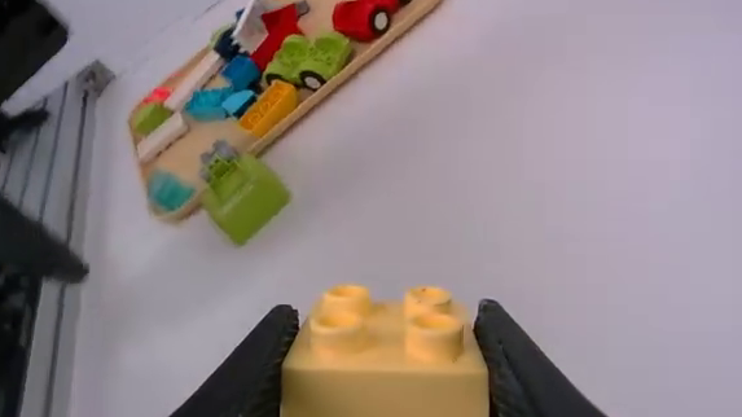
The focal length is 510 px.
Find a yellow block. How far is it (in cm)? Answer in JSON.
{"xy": [385, 378], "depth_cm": 7.3}
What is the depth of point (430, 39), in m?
0.49
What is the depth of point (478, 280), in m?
0.31
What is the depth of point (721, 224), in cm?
26.9
